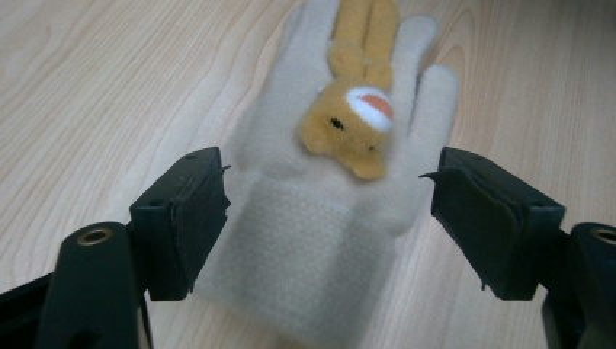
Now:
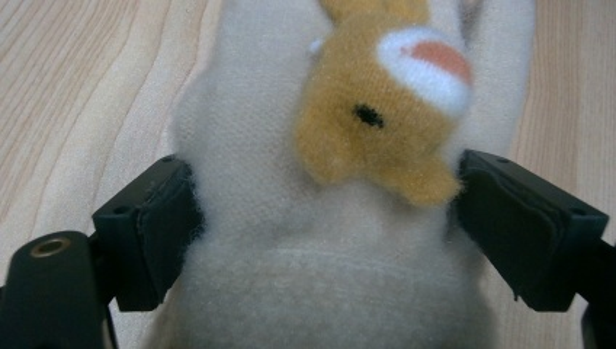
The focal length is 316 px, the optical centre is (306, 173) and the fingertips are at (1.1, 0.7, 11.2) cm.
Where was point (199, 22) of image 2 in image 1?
[256, 62]
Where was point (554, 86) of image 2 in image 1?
[478, 127]
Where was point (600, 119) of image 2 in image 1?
[504, 152]
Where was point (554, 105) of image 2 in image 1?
[475, 139]
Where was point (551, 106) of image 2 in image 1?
[473, 140]
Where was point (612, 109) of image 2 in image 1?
[513, 147]
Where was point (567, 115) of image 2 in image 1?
[483, 146]
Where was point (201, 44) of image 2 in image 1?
[255, 75]
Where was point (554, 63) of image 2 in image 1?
[480, 113]
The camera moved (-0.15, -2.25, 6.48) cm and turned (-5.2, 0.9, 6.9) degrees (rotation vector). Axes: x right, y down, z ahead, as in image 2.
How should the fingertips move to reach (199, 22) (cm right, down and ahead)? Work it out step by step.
Match in image 1: (256, 62)
Lens distortion: small
Without the rotation = (256, 62) rotated by (5.2, -0.9, -6.9) degrees = (234, 36)
Disparity in x = 234 - 199 = 35 px
Pixels from centre = 234 - 306 = -72 px
Depth = (focal length * move right - pixels from centre * move ahead) / disparity = (316 * (-0.15) - (-72) * 6.48) / 35 = (-47.4 - (-466.56)) / 35 = 419.16 / 35 = 12.0 cm
Right of the camera = (x - centre x) * depth / focal length = (199 - 306) * 12.0 / 316 = -4.1 cm
Down from the camera = (y - centre y) * depth / focal length = (22 - 173) * 12.0 / 316 = -5.7 cm
Offset = (right, down, depth) - fingertips = (-4.1, -5.7, 12.0) - (1.1, 0.7, 11.2) = (-5.2, -6.4, 0.8) cm
Between the fingers? no
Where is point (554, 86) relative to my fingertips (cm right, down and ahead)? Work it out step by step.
Match in image 1: (478, 127)
Lens distortion: small
Without the rotation = (478, 127) rotated by (5.2, -0.9, -6.9) degrees = (467, 77)
Disparity in x = 467 - 554 = -87 px
Pixels from centre = 467 - 306 = 161 px
Depth = (focal length * move right - pixels from centre * move ahead) / disparity = (316 * (-0.15) - 161 * 6.48) / (-87) = (-47.4 - 1043.28) / (-87) = -1090.68 / (-87) = 12.5 cm
Right of the camera = (x - centre x) * depth / focal length = (554 - 306) * 12.5 / 316 = 9.8 cm
Down from the camera = (y - centre y) * depth / focal length = (86 - 173) * 12.5 / 316 = -3.4 cm
Offset = (right, down, depth) - fingertips = (9.8, -3.4, 12.5) - (1.1, 0.7, 11.2) = (8.7, -4.1, 1.3) cm
Between the fingers? no
